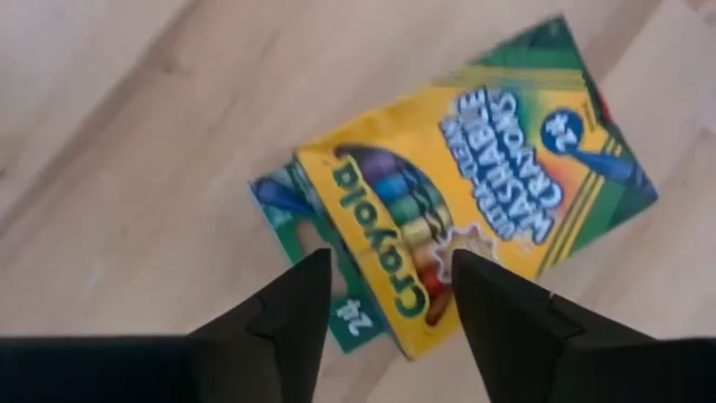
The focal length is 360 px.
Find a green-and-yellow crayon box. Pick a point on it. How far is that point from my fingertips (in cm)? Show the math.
Where the fingertips would meet: pixel (394, 268), depth ≈ 11.0 cm
Green-and-yellow crayon box: pixel (488, 167), depth ≈ 11.2 cm
Ahead = object depth − fingertip depth = 11.2 − 11.0 = 0.2 cm
Right of the fingertips ≈ 2.9 cm
Down from the fingertips ≈ -3.1 cm
Distance = √(ahead² + right² + down²) = √(0.2² + 2.9² + (-3.1)²) = 4.2 cm
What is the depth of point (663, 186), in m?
0.148
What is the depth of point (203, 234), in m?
0.126
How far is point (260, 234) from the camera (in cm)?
12.8
